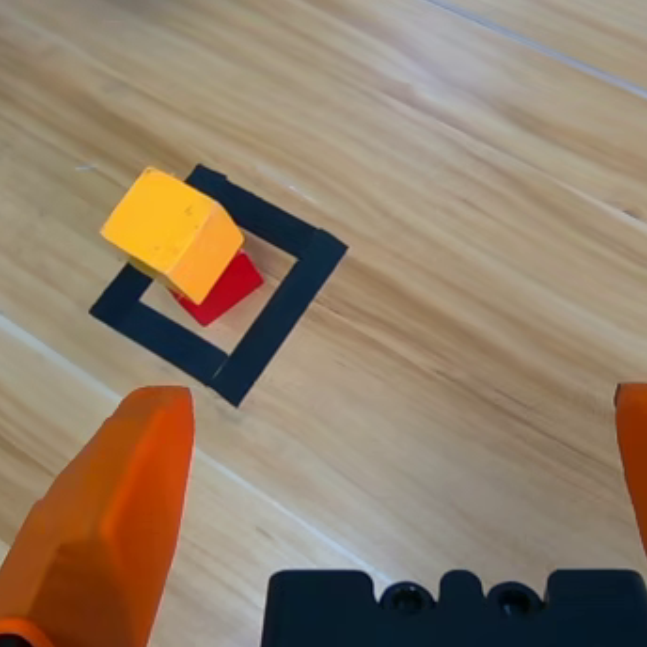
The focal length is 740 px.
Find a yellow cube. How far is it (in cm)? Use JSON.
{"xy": [170, 226], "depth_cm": 31.4}
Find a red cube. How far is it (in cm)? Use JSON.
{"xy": [220, 286], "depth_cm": 36.3}
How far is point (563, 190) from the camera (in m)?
0.384
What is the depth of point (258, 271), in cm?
39.2
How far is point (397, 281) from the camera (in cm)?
38.1
